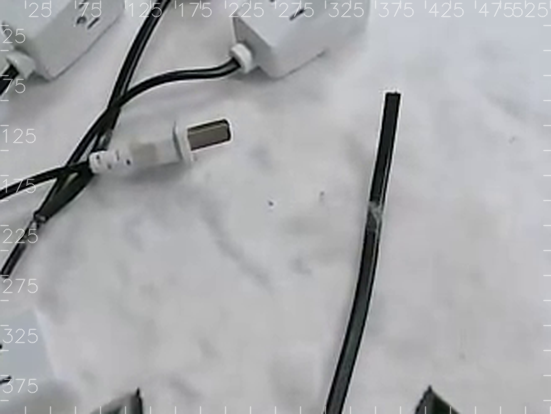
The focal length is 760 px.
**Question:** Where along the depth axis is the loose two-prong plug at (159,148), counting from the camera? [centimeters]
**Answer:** 24.2

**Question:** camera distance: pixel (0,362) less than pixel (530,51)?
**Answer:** Yes

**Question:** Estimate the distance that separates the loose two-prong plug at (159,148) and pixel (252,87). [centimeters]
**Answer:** 3.8

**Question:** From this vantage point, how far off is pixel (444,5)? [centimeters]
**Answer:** 26.3

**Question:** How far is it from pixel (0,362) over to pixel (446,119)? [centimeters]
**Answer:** 15.4

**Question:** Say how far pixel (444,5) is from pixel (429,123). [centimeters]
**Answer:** 4.3

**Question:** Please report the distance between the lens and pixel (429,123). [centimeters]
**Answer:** 24.8

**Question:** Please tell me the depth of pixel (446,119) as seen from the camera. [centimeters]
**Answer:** 24.8

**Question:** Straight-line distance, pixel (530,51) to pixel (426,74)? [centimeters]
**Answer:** 3.2

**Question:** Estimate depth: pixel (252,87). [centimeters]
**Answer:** 25.5

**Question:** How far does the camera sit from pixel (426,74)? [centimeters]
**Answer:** 25.4

